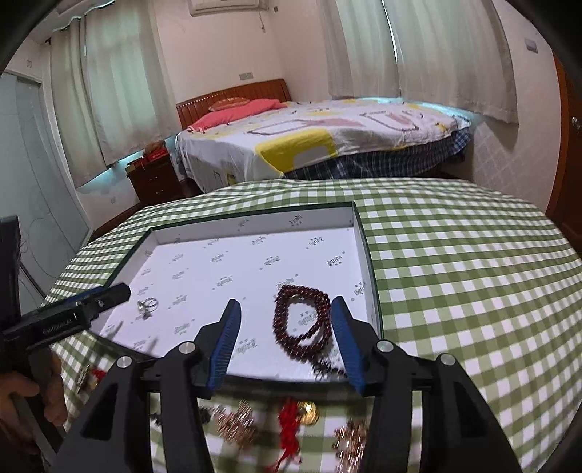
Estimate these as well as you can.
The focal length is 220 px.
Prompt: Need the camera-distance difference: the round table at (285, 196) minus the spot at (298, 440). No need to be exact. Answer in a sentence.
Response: I don't see any round table in this image.

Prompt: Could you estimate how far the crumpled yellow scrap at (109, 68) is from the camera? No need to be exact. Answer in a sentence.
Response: This photo doesn't show any crumpled yellow scrap.

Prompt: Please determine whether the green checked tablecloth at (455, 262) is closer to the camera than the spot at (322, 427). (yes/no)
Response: No

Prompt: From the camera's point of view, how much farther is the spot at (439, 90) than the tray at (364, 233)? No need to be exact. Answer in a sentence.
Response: The difference in camera distance, the spot at (439, 90) minus the tray at (364, 233), is 67 centimeters.

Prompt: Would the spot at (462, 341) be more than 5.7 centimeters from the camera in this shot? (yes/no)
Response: Yes

